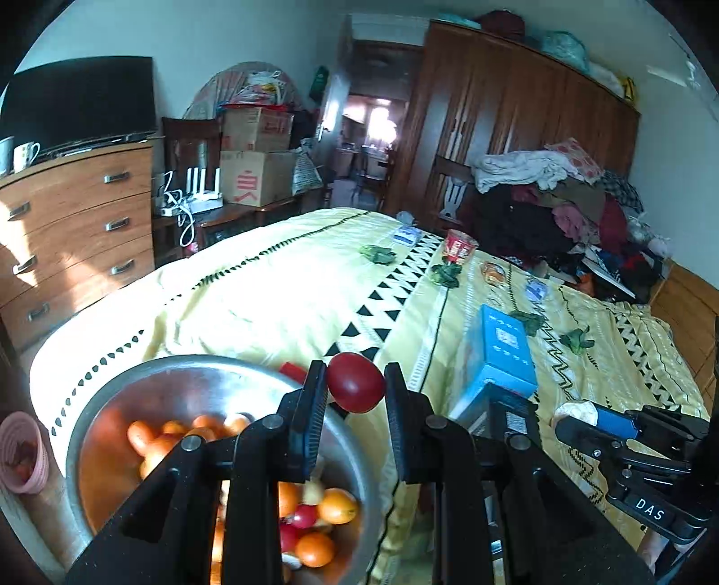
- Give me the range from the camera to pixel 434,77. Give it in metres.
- About 1.530 m.
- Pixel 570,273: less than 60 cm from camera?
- No.
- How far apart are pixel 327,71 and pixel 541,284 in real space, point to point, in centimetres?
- About 265.3 cm.
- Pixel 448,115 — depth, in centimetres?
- About 164.4 cm.
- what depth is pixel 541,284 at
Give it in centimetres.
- About 101.6 cm.
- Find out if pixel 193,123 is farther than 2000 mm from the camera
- No.
